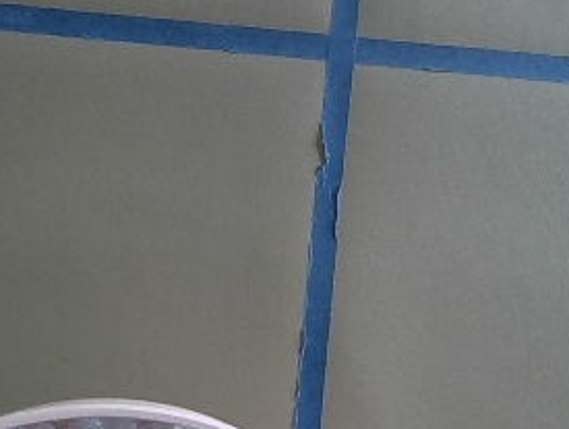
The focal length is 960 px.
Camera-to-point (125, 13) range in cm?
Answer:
34.9
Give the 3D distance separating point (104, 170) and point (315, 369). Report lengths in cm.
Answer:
10.9
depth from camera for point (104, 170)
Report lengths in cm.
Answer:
35.1
